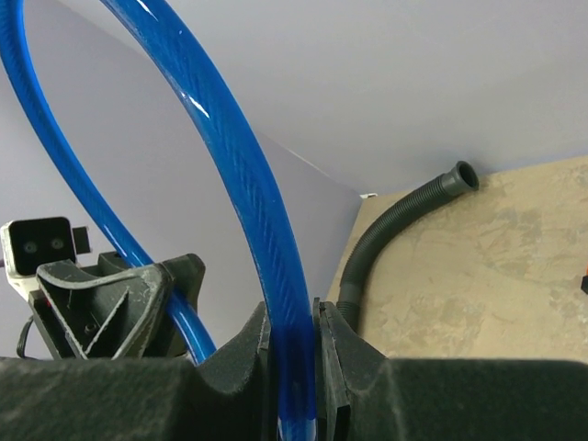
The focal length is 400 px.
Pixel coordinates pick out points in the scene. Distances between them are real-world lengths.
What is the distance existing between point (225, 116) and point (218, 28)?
575mm

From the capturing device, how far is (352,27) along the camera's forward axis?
1.622 feet

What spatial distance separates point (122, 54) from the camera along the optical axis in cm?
76.0

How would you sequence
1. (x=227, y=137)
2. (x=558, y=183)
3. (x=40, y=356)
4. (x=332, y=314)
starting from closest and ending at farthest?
(x=227, y=137), (x=332, y=314), (x=558, y=183), (x=40, y=356)

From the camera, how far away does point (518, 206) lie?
559 mm

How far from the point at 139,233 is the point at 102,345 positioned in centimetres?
54.3

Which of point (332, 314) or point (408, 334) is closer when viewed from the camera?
point (332, 314)

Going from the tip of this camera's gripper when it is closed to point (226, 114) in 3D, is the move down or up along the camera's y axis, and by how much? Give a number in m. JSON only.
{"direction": "up", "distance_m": 0.055}

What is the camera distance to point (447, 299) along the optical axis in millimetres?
589

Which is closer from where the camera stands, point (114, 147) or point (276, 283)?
point (276, 283)

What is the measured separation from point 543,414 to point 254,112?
2.675 feet

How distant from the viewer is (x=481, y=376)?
33 millimetres

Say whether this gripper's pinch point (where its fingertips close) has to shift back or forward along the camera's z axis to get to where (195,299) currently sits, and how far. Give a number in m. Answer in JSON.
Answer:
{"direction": "forward", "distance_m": 0.082}

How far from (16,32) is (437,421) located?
0.20 m

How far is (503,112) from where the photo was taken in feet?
1.69

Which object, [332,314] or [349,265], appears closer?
[332,314]

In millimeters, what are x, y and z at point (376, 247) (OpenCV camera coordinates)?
(159, 53, 770)

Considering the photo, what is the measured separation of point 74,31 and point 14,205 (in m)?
0.33

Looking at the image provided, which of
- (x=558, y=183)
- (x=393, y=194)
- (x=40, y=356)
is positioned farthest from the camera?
(x=393, y=194)

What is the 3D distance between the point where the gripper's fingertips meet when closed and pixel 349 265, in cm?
64.2

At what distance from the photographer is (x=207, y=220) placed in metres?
0.80

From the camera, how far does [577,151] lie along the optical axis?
51.5cm

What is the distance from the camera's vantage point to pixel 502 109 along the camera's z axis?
0.51 m

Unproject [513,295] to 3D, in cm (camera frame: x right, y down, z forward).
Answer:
(28.3, 9.7, 50.3)

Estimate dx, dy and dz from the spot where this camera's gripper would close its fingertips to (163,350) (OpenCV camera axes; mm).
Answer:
(-82, 52, 98)

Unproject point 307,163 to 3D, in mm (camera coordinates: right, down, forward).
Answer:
(31, -128, 911)

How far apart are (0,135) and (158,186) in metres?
0.26
